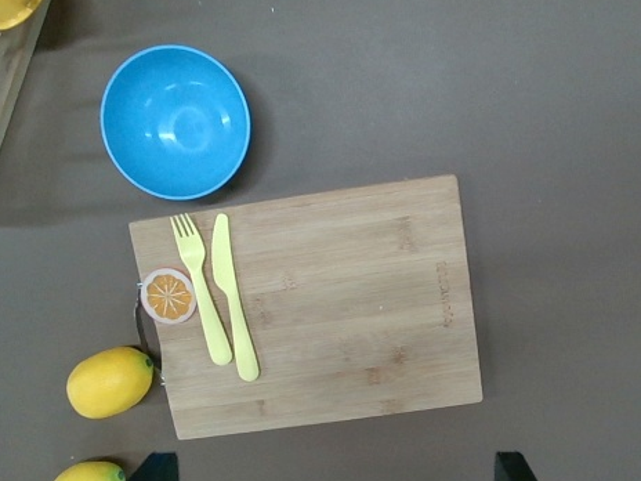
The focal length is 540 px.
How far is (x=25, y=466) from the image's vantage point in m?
0.620

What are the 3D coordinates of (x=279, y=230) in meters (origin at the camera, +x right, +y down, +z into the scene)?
(-0.039, -0.010, 0.542)

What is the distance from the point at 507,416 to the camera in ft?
1.816

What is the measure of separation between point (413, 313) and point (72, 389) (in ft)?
1.132

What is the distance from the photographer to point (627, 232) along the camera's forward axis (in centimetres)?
51.7

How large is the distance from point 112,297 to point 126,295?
0.61 inches

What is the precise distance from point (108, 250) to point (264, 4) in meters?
0.294

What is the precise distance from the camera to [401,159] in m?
0.533

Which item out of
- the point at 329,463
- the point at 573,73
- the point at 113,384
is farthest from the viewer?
the point at 329,463

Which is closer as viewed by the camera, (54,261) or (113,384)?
(113,384)

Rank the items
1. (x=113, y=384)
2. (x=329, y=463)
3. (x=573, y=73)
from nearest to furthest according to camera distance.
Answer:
(x=573, y=73) → (x=113, y=384) → (x=329, y=463)

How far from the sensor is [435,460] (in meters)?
0.568

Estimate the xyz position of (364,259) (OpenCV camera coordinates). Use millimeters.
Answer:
(45, 19, 537)

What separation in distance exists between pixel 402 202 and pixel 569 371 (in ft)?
0.835

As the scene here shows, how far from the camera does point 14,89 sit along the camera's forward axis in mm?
557

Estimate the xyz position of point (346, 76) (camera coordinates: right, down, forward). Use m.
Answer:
(0.026, -0.160, 0.529)

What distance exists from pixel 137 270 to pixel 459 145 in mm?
354

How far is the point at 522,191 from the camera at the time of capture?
524mm

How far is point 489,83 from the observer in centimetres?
51.4

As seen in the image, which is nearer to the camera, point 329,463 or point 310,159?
point 310,159

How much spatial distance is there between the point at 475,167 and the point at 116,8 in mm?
383

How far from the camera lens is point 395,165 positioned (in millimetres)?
534
